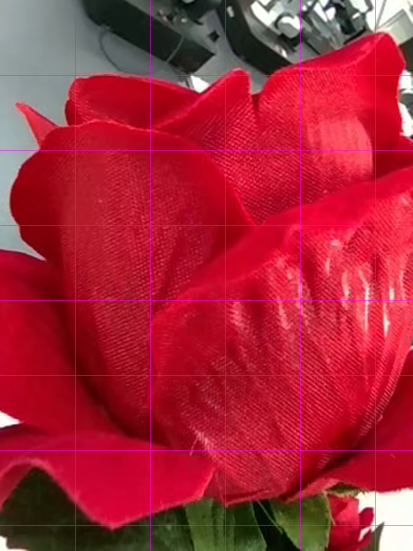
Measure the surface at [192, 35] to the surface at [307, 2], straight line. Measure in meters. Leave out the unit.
1.53
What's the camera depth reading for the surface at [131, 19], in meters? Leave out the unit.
2.43
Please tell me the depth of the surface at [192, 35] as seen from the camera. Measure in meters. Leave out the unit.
2.64
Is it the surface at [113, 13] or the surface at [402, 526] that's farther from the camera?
surface at [113, 13]
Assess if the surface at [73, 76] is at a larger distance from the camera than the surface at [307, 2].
No
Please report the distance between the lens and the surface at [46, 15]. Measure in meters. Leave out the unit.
2.16
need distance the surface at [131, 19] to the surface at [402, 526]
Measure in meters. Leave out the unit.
2.37
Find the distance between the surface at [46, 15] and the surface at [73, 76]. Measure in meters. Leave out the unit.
0.30
